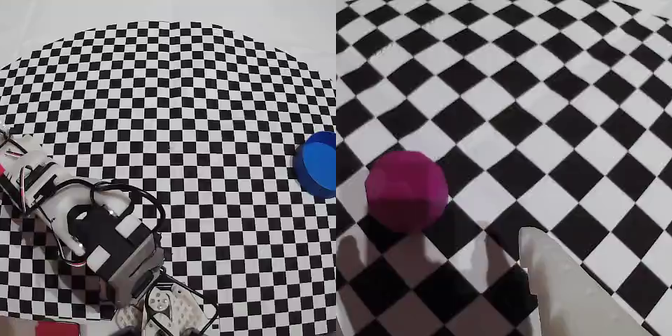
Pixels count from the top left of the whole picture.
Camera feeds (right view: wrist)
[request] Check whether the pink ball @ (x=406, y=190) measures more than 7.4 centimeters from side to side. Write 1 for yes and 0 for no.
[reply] 0
